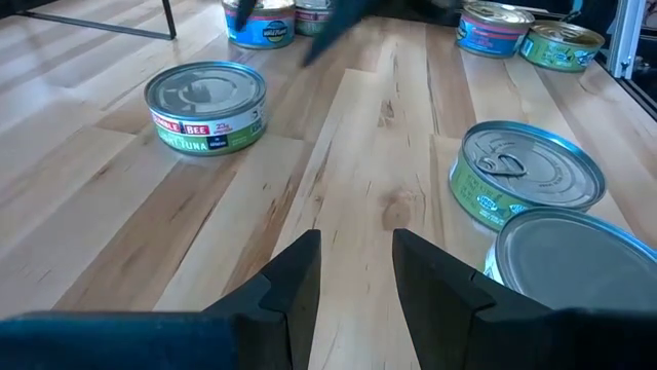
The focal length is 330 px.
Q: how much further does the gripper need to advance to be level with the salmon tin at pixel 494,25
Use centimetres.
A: 34.5 cm
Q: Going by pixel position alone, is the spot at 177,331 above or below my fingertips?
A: below
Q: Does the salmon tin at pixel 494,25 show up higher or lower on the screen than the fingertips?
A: higher
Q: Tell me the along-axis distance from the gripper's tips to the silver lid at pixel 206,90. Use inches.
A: 5.9 in
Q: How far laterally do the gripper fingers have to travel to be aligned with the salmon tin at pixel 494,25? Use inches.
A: 7.3 in right
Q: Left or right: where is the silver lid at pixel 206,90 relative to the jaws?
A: left
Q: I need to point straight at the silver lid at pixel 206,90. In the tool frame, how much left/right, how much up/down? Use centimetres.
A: 9.9 cm left; 4.0 cm up
